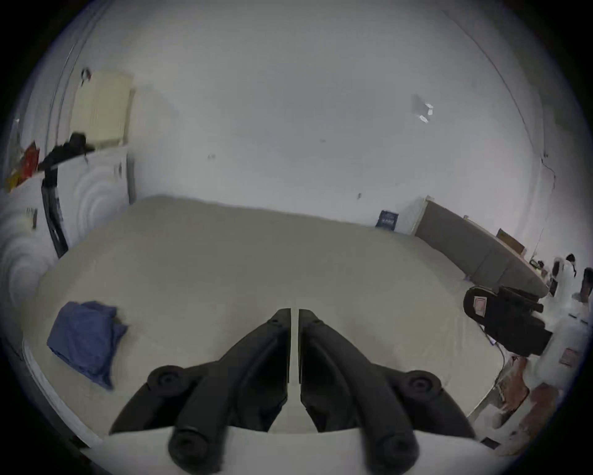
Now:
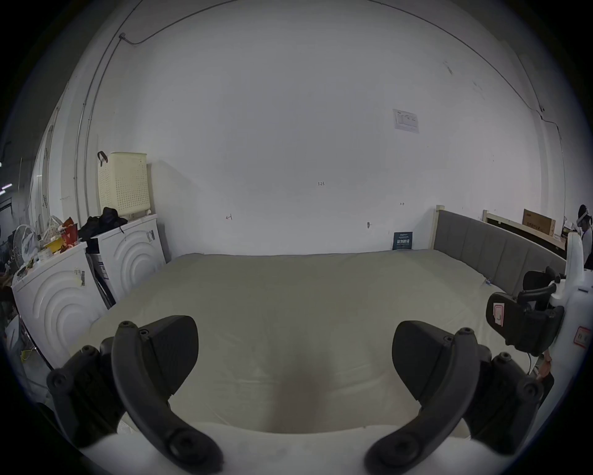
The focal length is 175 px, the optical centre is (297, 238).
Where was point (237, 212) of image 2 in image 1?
[222, 153]
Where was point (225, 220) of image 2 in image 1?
[206, 159]
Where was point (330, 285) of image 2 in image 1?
[320, 248]
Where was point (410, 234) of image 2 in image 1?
[395, 215]
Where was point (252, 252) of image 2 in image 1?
[229, 201]
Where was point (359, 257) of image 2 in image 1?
[346, 226]
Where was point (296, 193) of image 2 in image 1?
[294, 145]
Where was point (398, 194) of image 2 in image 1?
[394, 175]
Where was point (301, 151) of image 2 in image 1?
[310, 103]
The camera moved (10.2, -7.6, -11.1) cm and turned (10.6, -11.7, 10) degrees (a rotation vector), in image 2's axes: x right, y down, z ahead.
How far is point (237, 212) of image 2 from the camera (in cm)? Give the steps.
In image 1: (222, 153)
Lens distortion: too large to triangulate
Estimated depth ≈ 114.9 cm
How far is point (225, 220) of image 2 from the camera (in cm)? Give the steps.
In image 1: (206, 159)
Lens distortion: too large to triangulate
Estimated depth ≈ 116.6 cm
